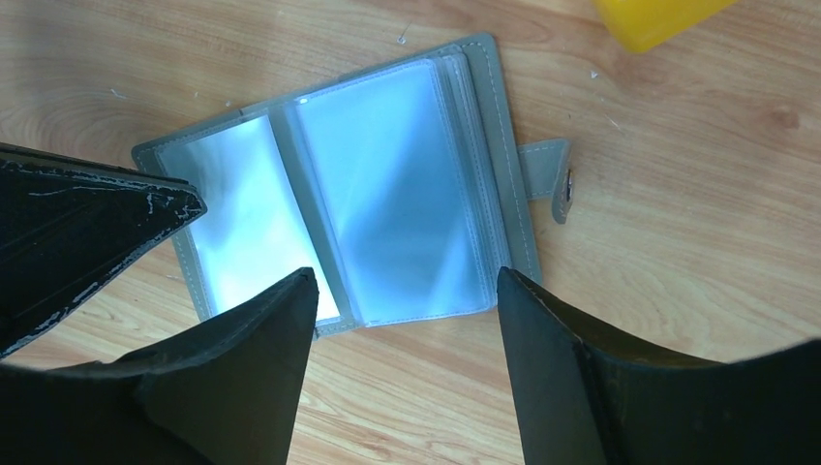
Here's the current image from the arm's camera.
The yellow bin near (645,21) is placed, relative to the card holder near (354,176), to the right in this shot.
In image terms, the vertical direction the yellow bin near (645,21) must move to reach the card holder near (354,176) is down.
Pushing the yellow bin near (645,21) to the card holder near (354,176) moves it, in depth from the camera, farther
